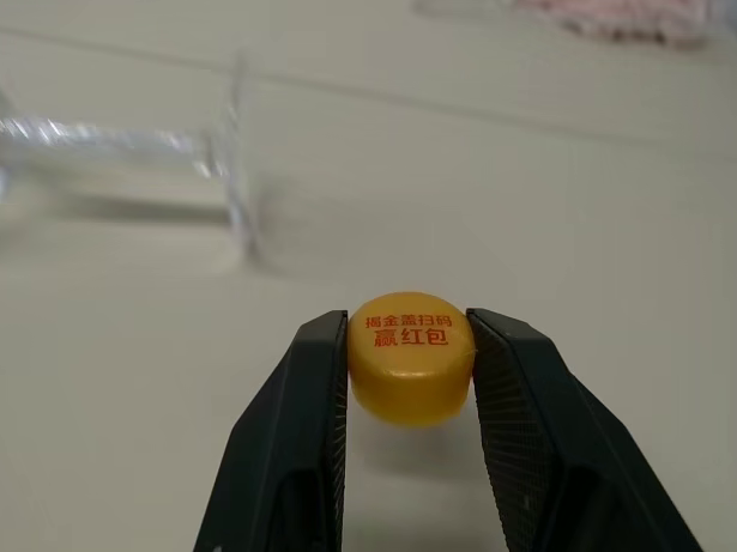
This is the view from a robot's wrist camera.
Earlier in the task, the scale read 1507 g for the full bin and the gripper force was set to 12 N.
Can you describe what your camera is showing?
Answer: Two dark gripper jaws hold a yellow cap-like object printed with red Chinese characters above a pale surface, with a blurry clear object lying to the left and something pinkish at the top right.
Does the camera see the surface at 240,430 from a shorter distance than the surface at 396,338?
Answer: Yes.
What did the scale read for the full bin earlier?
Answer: 1507 g
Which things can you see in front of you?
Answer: A yellow cap with red Chinese characters, two dark gripper jaws, a clear shiny object, a blurry pinkish item and a pale surface.
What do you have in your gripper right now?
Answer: A yellow cap with red writing
